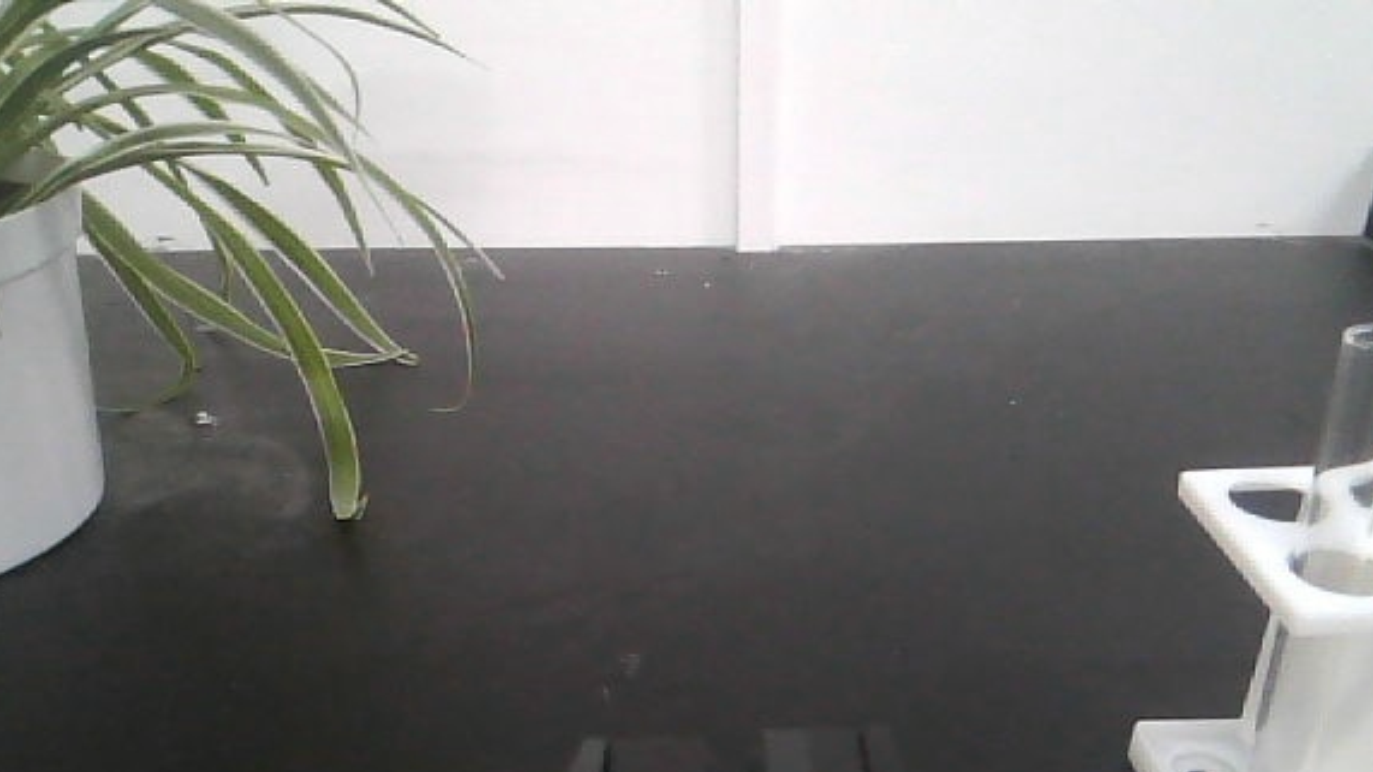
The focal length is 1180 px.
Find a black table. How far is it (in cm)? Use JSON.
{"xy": [780, 482], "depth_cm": 52.4}
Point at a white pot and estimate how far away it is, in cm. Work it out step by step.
Pixel: (30, 388)
Edge pixels: (45, 200), (45, 551)
Size in pixels = 551 − 200 = 351 px
Physical size ≈ 13.4 cm
Distance = focal length × physical size ÷ size in pixels = 1180 × 13.4 ÷ 351 = 45.0 cm
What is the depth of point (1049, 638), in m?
0.421
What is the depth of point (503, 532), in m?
0.484
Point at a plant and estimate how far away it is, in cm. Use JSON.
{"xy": [229, 145], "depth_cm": 43.9}
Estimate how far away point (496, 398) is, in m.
0.603
